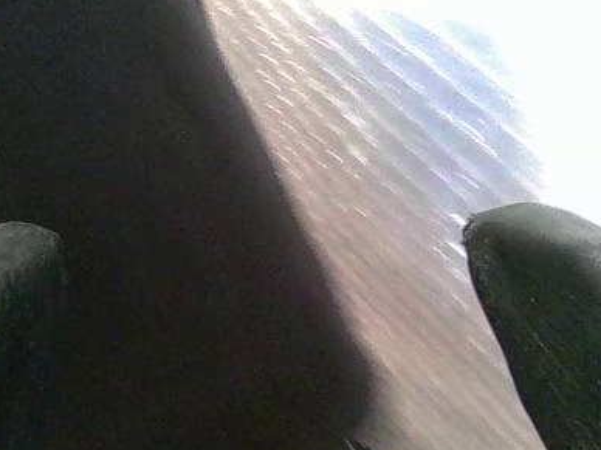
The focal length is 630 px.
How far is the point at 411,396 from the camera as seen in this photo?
0.222m

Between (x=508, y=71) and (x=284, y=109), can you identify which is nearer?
(x=508, y=71)

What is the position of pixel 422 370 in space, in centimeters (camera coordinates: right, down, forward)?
(3.9, 4.8, 20.9)

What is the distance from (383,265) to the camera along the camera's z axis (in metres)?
0.199

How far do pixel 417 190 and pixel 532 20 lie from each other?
0.168 feet

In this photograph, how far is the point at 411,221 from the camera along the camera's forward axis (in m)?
0.182

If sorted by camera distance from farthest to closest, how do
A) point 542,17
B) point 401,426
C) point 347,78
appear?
point 401,426, point 347,78, point 542,17

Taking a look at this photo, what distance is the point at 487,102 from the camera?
0.502 ft

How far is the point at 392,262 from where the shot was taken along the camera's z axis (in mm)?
195

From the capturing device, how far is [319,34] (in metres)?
0.186

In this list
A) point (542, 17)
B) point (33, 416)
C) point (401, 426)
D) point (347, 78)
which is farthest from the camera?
point (401, 426)

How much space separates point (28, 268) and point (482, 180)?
11.6 cm

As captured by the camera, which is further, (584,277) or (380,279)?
(380,279)

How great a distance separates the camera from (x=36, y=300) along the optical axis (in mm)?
75

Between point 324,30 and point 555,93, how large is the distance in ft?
0.229

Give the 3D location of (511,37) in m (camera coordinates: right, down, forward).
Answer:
(0.046, -0.041, 0.146)

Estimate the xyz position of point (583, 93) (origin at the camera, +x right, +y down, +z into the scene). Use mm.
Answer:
(57, -27, 138)

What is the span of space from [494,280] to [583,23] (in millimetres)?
68

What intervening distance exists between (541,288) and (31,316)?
64 millimetres

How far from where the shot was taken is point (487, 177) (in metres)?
0.159

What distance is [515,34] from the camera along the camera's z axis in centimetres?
14.5

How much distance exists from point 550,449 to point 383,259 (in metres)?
0.116
